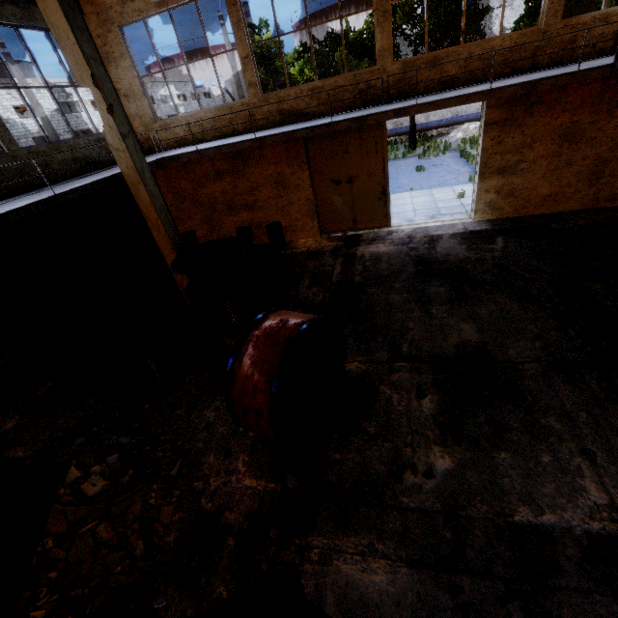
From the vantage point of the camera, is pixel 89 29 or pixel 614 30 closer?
pixel 614 30

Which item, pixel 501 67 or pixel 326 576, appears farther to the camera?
pixel 501 67

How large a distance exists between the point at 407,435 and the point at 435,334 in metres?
2.54

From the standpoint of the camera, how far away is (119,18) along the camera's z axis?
9.52 metres

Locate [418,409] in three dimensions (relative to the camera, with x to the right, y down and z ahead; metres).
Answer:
(1.87, 1.72, 5.27)

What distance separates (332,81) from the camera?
940 cm

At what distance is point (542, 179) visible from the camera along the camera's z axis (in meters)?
9.82

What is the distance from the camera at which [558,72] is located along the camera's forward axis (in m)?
6.77

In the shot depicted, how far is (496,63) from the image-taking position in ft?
27.7

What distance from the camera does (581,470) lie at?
160 inches

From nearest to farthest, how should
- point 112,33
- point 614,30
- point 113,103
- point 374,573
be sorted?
point 374,573 < point 113,103 < point 614,30 < point 112,33

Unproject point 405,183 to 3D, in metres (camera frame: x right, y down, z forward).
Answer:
(5.51, -7.17, 17.72)

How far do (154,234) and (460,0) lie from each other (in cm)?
2232

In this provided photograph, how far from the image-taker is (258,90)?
9.91 meters

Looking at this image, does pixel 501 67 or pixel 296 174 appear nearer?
pixel 501 67

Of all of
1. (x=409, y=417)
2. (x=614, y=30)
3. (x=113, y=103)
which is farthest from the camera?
(x=614, y=30)

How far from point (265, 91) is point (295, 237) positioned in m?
18.4

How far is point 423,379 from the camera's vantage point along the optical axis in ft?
18.9

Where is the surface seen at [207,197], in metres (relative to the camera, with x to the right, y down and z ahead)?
(-4.09, -4.48, 12.40)

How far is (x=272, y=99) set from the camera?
9992mm

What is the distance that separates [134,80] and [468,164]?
17398 millimetres

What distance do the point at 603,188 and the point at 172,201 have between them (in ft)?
49.8

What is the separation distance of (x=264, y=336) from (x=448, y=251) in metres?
7.44
